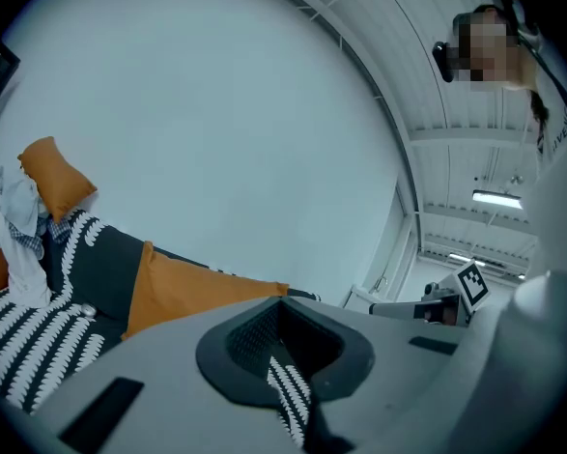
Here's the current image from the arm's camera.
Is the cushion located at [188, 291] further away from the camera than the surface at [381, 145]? no
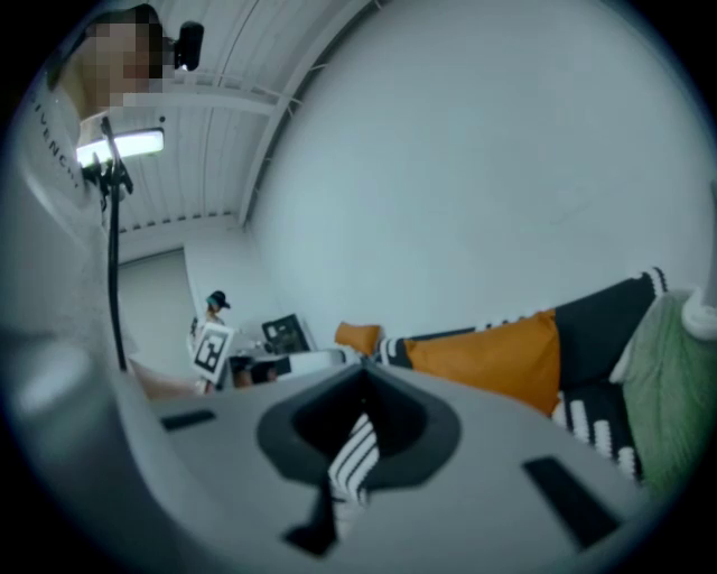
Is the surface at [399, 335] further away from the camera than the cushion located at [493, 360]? yes
